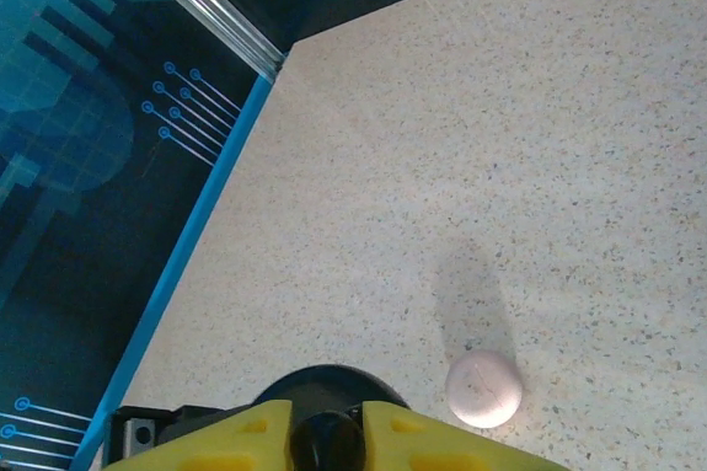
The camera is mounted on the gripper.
the small pale blob at column 482, row 384 physical width: 5 centimeters.
camera depth of the small pale blob at column 482, row 384: 30 centimeters.
